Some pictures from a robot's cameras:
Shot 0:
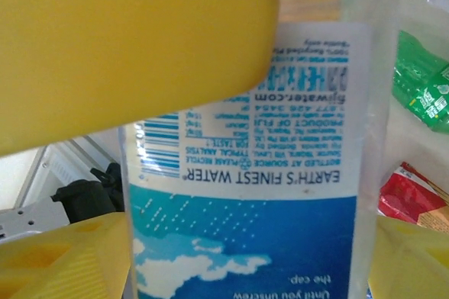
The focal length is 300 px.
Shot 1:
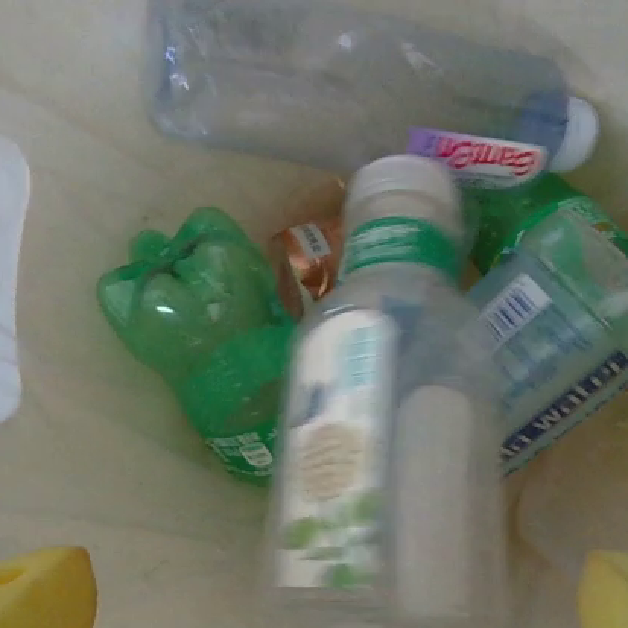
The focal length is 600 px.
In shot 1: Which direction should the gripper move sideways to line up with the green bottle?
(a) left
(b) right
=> a
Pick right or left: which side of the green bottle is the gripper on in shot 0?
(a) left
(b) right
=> a
